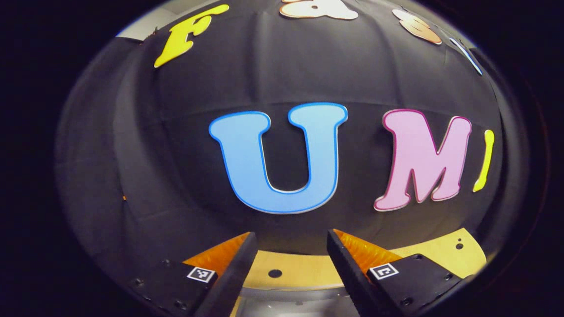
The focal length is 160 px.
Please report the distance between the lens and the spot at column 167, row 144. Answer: roughly 44.6 centimeters
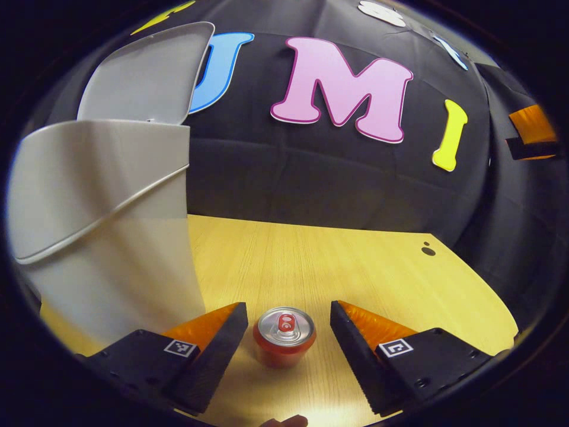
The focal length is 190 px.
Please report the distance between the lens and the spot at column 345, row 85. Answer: roughly 34.4 centimeters
